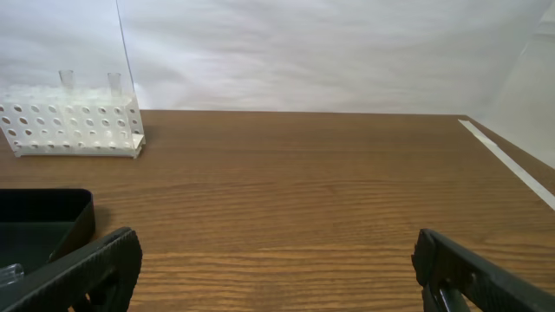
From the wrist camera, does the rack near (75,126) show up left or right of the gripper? left
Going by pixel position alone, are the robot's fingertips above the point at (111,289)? yes
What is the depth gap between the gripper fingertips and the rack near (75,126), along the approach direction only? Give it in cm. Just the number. 31.1
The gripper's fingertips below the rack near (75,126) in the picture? yes
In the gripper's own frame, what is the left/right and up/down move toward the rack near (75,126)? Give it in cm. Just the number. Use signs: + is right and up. (-30.4, -8.1)
